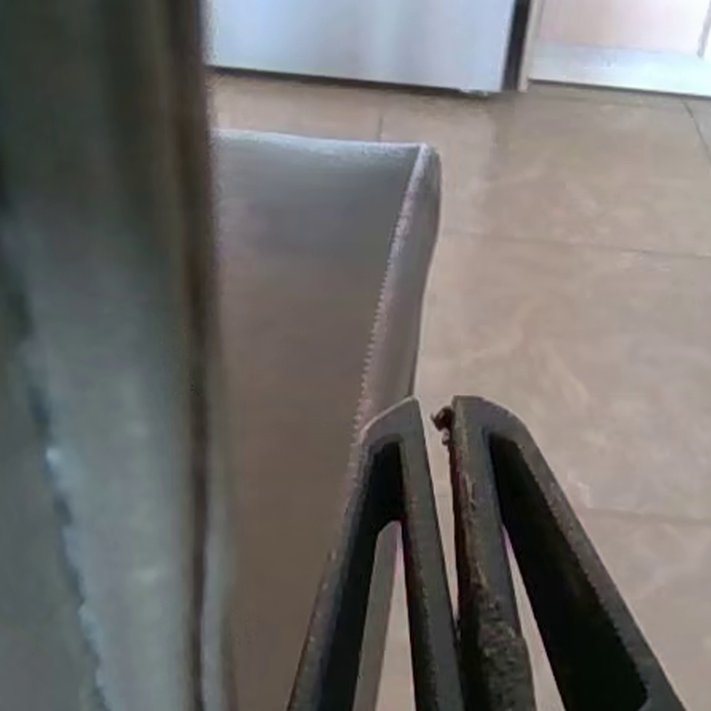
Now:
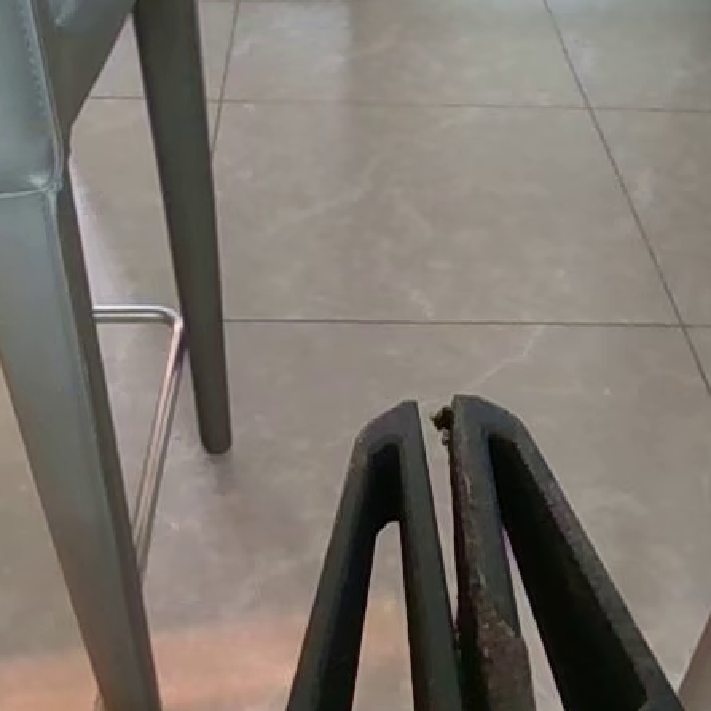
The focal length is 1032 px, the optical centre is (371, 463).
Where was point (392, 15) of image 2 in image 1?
[542, 139]
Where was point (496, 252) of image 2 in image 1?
[658, 428]
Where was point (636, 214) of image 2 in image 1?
out of view
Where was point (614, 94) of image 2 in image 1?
out of view
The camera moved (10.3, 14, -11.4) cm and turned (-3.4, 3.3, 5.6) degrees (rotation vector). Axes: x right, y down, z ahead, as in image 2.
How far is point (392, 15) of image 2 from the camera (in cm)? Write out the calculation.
Same point in image 1: (542, 139)
Lens distortion: small
Corrected for the turn = (542, 139) rotated by (3.4, -3.3, -5.6) degrees = (449, 60)
Disparity in x = 449 − 392 = 57 px
Pixels from centre = 449 − 371 = 78 px
Depth = (focal length × move right − pixels from centre × move ahead) / disparity = (1032 × 10.3 − 78 × (-11.4)) / 57 = (10629.6 − (-889.2)) / 57 = 11518.8 / 57 = 202.1 cm
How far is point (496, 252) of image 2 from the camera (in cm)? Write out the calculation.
Same point in image 1: (658, 428)
Lens distortion: small
Corrected for the turn = (658, 428) rotated by (3.4, -3.3, -5.6) degrees = (588, 343)
Disparity in x = 588 − 496 = 92 px
Pixels from centre = 588 − 371 = 217 px
Depth = (focal length × move right − pixels from centre × move ahead) / disparity = (1032 × 10.3 − 217 × (-11.4)) / 92 = (10629.6 − (-2473.8)) / 92 = 13103.4 / 92 = 142.4 cm
